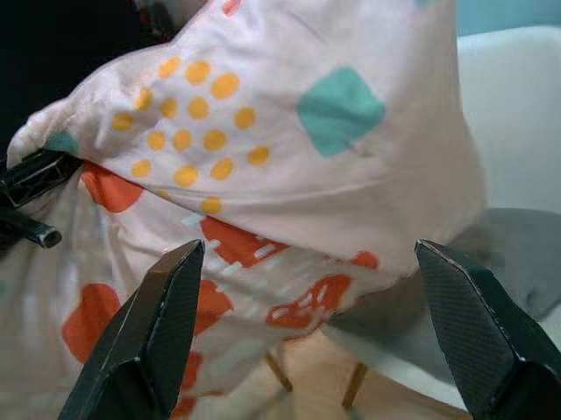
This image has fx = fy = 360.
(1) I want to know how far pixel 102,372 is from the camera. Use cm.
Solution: About 6.7 cm.
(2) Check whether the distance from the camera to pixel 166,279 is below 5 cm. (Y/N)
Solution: N
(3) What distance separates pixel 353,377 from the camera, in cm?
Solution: 81.5 cm.
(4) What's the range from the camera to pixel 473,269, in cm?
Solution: I'd estimate 8.6 cm.
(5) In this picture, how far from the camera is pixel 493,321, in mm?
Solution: It's roughly 75 mm from the lens.
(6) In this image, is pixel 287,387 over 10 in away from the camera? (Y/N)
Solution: Y
